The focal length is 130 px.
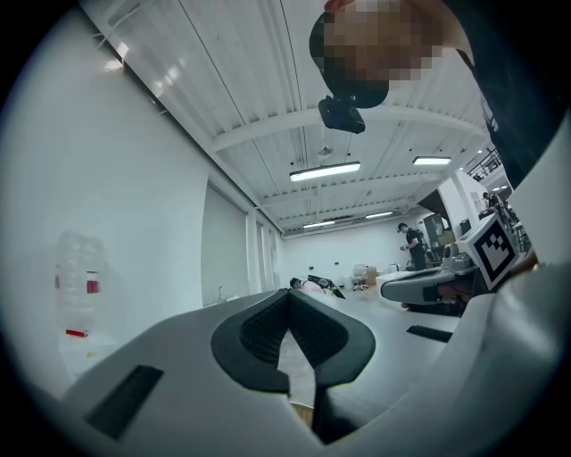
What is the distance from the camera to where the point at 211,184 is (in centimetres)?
205.3

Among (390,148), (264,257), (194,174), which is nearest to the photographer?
(194,174)

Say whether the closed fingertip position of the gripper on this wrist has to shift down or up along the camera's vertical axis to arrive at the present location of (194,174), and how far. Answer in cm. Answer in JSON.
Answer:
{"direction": "up", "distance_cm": 71.8}

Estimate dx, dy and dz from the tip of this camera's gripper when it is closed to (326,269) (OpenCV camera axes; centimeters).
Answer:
(139.1, 148.4, 438.1)

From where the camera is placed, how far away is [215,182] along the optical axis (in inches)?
81.43

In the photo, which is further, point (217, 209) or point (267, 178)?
point (267, 178)

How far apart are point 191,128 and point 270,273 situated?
387.3cm

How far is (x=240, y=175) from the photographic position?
8.086 feet

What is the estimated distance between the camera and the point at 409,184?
3175 mm

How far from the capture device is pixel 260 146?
191.9 centimetres

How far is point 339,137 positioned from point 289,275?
14.389ft

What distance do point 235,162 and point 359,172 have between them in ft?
8.79

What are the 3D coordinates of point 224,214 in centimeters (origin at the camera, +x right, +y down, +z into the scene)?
(-117.4, -20.4, 236.6)

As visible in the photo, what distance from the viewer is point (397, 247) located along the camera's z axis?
4.15 m

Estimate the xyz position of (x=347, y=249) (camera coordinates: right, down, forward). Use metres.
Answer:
(2.132, 0.849, 4.472)

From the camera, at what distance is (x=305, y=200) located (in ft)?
12.12

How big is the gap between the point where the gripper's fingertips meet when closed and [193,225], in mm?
1677

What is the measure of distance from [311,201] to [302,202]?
28.7 cm

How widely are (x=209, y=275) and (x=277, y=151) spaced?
2.17 meters

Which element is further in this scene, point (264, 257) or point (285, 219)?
point (285, 219)

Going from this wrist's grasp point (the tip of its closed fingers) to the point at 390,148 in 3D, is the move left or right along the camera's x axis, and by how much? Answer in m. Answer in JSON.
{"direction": "right", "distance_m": 2.022}

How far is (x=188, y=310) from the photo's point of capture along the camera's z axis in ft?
3.37

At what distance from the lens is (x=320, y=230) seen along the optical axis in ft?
15.47

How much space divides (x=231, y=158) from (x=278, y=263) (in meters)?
3.42

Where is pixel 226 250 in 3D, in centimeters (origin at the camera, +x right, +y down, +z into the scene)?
(-107.6, 43.8, 222.2)

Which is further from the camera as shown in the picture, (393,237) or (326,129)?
(393,237)

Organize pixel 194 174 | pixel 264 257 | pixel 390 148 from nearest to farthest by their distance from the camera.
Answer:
pixel 194 174 < pixel 390 148 < pixel 264 257
